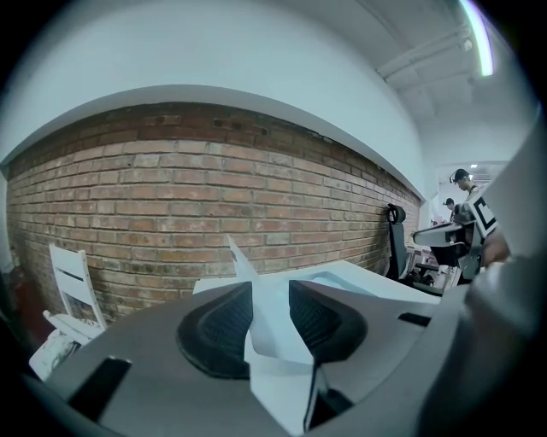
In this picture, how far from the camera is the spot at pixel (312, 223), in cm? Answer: Along the camera's viewing axis, the spot at pixel (312, 223) is 61.2 centimetres out.
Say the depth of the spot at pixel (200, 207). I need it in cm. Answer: In camera coordinates, the spot at pixel (200, 207) has a depth of 43.3 centimetres.
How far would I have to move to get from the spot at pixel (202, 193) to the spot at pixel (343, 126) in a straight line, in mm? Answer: The straight-line distance between the spot at pixel (202, 193) and the spot at pixel (343, 126) is 666 millimetres.
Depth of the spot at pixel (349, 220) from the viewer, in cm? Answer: Seen from the camera, the spot at pixel (349, 220) lies at a depth of 71.6 centimetres.
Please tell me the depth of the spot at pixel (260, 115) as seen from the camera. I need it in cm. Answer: The range from the camera to the spot at pixel (260, 115) is 47.3 centimetres.
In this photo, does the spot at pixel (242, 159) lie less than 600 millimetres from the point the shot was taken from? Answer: yes
